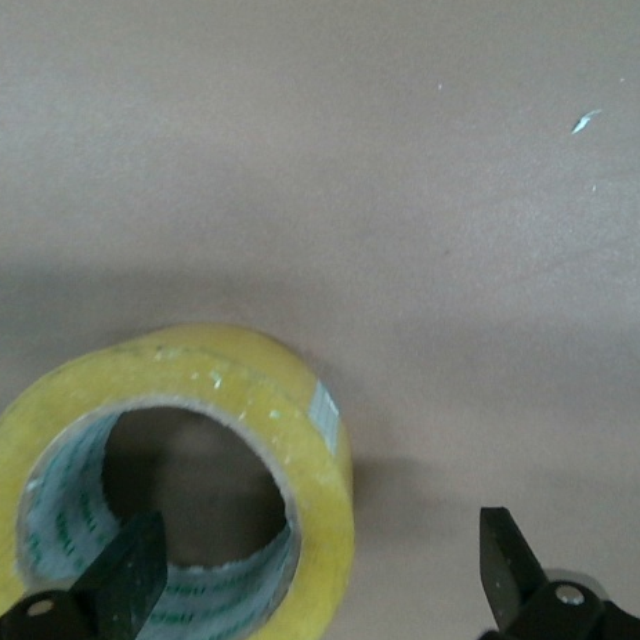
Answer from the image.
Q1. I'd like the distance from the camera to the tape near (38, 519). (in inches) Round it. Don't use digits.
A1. six inches

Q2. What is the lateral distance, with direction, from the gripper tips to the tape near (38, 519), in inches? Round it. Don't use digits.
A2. left by three inches

